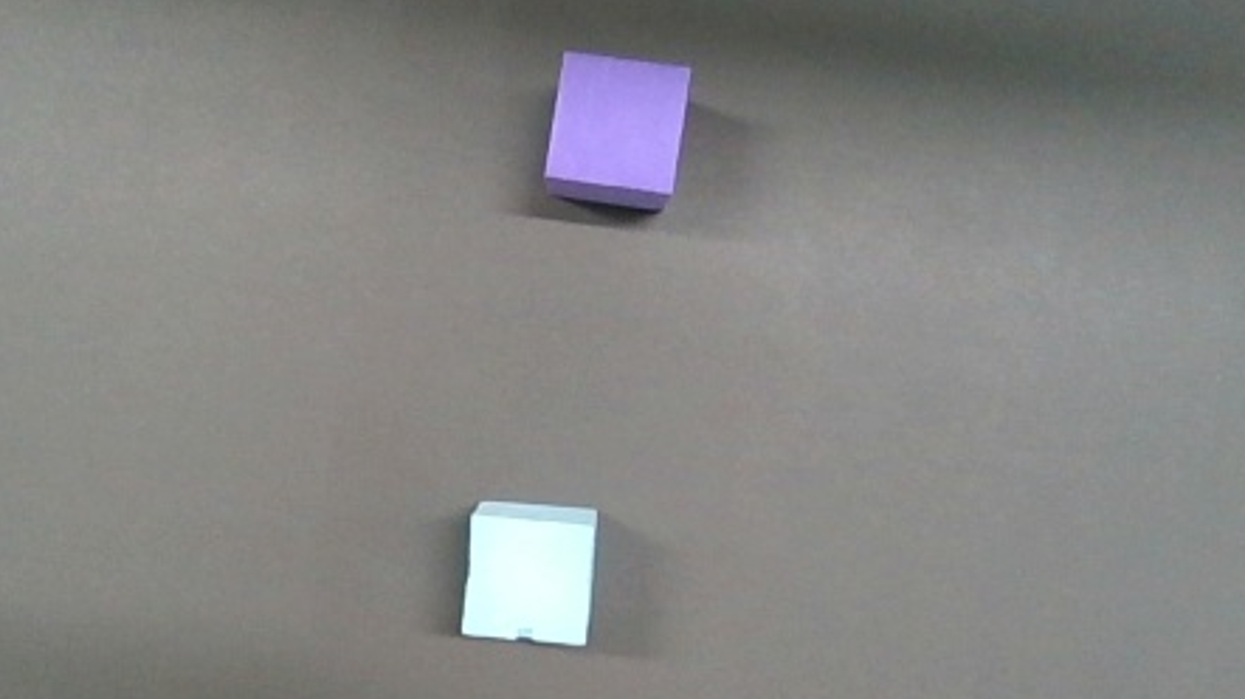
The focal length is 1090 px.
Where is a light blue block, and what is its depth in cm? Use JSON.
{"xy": [530, 582], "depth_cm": 52.5}
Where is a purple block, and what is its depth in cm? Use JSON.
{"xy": [618, 116], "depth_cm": 52.1}
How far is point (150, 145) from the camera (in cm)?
59.7
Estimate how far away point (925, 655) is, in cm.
57.9
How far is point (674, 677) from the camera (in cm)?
59.1
